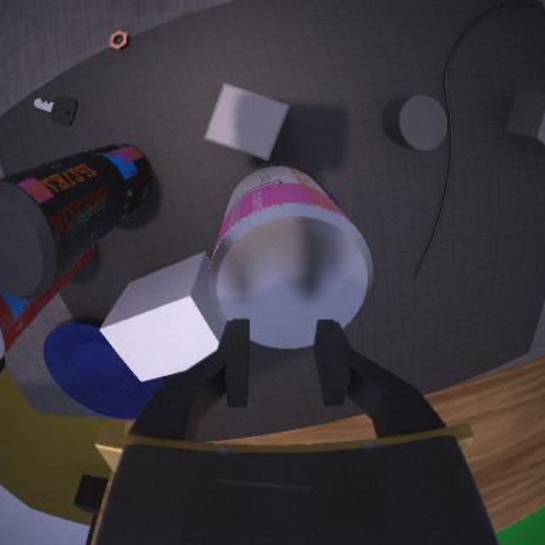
[INFO] fingertip plane to the cylinder at x=415, y=122: 10 cm
[INFO] Euclidean distance to the can at x=287, y=260 from fingertips: 3 cm
[INFO] alignment offset from the gripper's centerline to the block at x=246, y=121: 2 cm to the left, then 8 cm up
[INFO] offset from gripper axis to the cylinder at x=415, y=122: 9 cm to the right, then 8 cm up
[INFO] the can at x=53, y=216 from gripper fingertips: 10 cm
[INFO] the block at x=246, y=121 ahead of fingertips along the tool axis: 8 cm
[INFO] fingertip offset to the key at x=60, y=109: 16 cm to the left, then 10 cm up, then 12 cm forward
[INFO] remaining stroke from the jaw tips to the block at x=165, y=320: 6 cm
